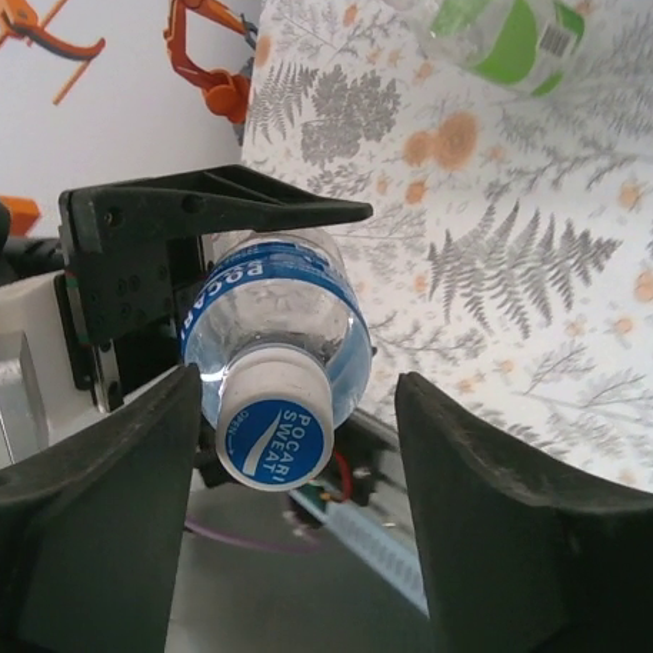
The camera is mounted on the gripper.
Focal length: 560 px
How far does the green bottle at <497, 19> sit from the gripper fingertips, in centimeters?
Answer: 27
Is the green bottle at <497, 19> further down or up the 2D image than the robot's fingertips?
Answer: up
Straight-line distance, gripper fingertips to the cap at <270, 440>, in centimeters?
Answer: 2
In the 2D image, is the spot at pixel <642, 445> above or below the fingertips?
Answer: below
